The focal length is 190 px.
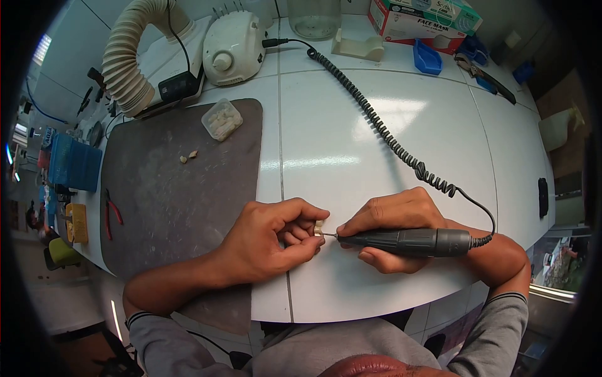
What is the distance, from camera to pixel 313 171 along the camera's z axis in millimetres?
263

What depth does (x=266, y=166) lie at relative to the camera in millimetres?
267

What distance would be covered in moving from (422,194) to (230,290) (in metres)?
0.285

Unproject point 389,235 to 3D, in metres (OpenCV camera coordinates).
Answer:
(0.083, 0.052, 0.169)

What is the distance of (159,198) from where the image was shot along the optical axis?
27.3 cm

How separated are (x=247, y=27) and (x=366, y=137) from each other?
26.4 centimetres

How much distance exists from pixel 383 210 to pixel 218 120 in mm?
264

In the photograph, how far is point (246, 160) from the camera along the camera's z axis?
0.269m

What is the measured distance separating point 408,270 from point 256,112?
0.955 ft

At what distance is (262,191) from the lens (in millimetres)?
261

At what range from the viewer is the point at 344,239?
0.660ft

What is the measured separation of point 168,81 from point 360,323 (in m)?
0.580

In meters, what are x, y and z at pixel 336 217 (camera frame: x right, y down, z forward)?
(0.043, 0.046, 0.247)

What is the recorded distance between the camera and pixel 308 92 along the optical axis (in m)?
0.280

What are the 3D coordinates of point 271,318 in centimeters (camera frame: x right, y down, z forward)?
(-5.0, 20.9, 24.2)

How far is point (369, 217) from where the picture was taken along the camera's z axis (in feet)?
0.574

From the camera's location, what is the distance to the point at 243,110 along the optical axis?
0.918 ft
